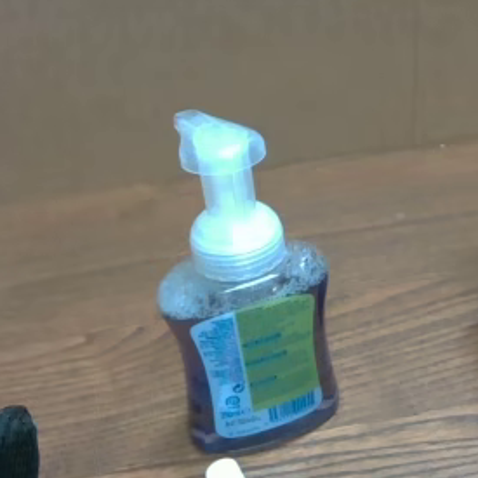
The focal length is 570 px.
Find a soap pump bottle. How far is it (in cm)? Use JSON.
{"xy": [240, 294], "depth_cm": 25.2}
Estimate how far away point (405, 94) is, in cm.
61.0
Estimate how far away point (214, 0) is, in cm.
53.2
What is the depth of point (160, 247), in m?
0.491
